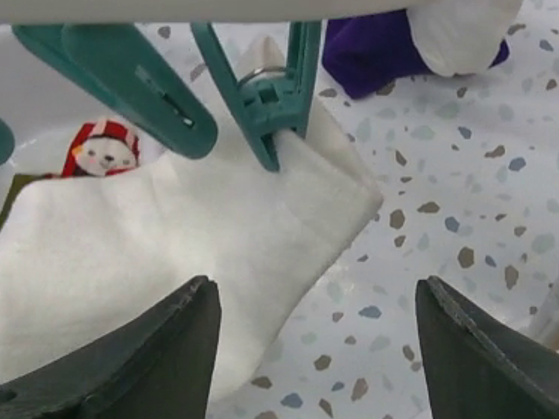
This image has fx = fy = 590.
> how far left or right do the fingers have to go to be in line with the teal clip located at (267,102)
Left by 1.3 centimetres
> With respect to the gripper, is the white sock located at (90,252) located on the left or on the right?
[A] left
[B] right
[A]
> remaining TCP advance to the teal clip located at (267,102)?
[A] 2.9 centimetres
[B] 4.6 centimetres
[B]
